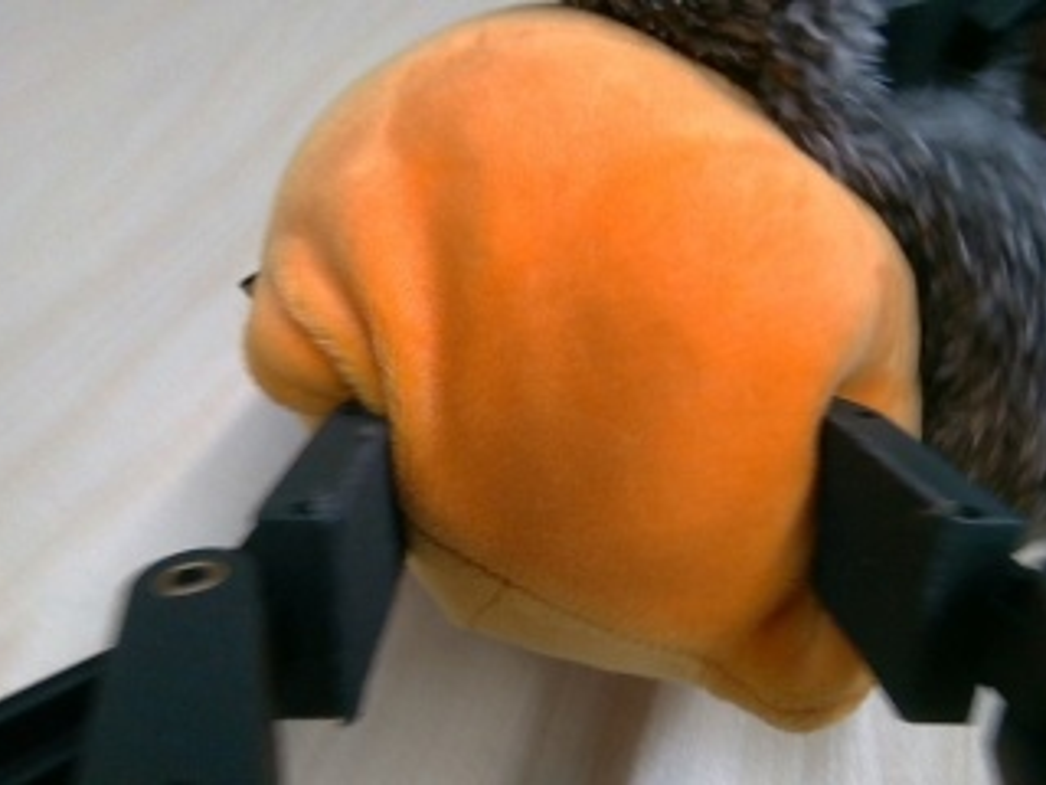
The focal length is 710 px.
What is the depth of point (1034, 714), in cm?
6.1
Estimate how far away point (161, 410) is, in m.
0.186
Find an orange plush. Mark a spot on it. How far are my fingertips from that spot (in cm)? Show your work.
Where the fingertips would meet: at (596, 439), depth ~ 11.4 cm
Orange plush: at (586, 282), depth ~ 7.9 cm
Forward = object depth - fingertip depth = 7.9 - 11.4 = -3.5 cm
Right of the fingertips ~ -0.4 cm
Down from the fingertips ~ -2.0 cm
Total distance = sqrt(forward**2 + right**2 + down**2) = sqrt((-3.5)**2 + (-0.4)**2 + (-2.0)**2) = 4.1 cm
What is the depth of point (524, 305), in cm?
8.0
